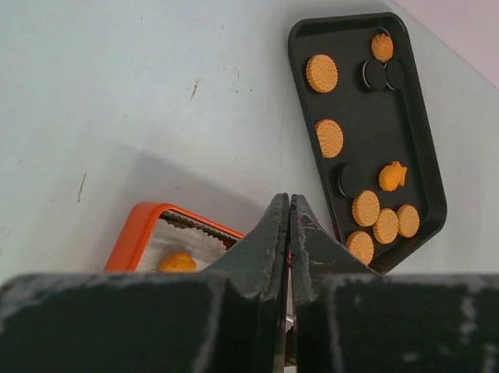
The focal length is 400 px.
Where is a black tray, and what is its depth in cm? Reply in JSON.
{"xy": [379, 116], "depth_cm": 57.7}
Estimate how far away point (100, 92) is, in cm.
34.4
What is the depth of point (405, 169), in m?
0.587
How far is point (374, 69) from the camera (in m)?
0.561
